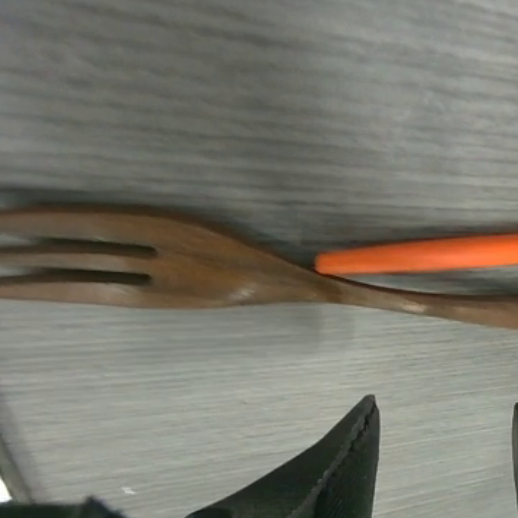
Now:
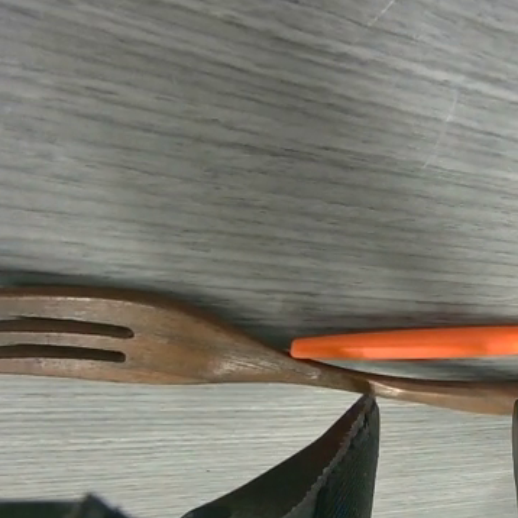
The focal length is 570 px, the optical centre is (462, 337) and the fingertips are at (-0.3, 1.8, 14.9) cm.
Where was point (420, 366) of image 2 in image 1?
[444, 281]
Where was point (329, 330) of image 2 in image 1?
[352, 243]
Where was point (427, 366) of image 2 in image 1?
[451, 280]
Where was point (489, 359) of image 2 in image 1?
[512, 270]
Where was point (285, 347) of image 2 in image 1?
[310, 264]
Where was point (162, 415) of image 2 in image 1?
[194, 343]
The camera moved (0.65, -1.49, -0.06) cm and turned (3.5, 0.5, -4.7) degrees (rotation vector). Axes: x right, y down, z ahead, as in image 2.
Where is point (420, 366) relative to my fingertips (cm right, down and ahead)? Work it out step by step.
In image 1: (444, 281)
Lens distortion: small
Without the rotation = (444, 281) rotated by (-3.5, -0.5, 4.7) degrees = (442, 314)
Disparity in y = 314 - 366 = -52 px
Pixels from centre = 314 - 337 = -23 px
Depth = (focal length * move down - pixels from centre * move ahead) / disparity = (570 * (-1.49) - (-23) * (-0.06)) / (-52) = (-849.3 - 1.38) / (-52) = -850.68 / (-52) = 16.4 cm
Right of the camera = (x - centre x) * depth / focal length = (420 - 462) * 16.4 / 570 = -1.2 cm
Down from the camera = (y - centre y) * depth / focal length = (366 - 337) * 16.4 / 570 = 0.8 cm
Offset = (right, down, depth) - fingertips = (-1.2, 0.8, 16.4) - (-0.3, 1.8, 14.9) = (-0.9, -1.0, 1.5) cm
Would the fingertips close on that exact spot? no
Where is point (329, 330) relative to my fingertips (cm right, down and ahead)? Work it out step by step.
In image 1: (352, 243)
Lens distortion: small
Without the rotation = (352, 243) rotated by (-3.5, -0.5, 4.7) degrees = (354, 269)
Disparity in y = 269 - 330 = -61 px
Pixels from centre = 269 - 337 = -68 px
Depth = (focal length * move down - pixels from centre * move ahead) / disparity = (570 * (-1.49) - (-68) * (-0.06)) / (-61) = (-849.3 - 4.08) / (-61) = -853.38 / (-61) = 14.0 cm
Right of the camera = (x - centre x) * depth / focal length = (329 - 462) * 14.0 / 570 = -3.3 cm
Down from the camera = (y - centre y) * depth / focal length = (330 - 337) * 14.0 / 570 = -0.2 cm
Offset = (right, down, depth) - fingertips = (-3.3, -0.2, 14.0) - (-0.3, 1.8, 14.9) = (-3.0, -2.0, -0.9) cm
Would the fingertips close on that exact spot? no
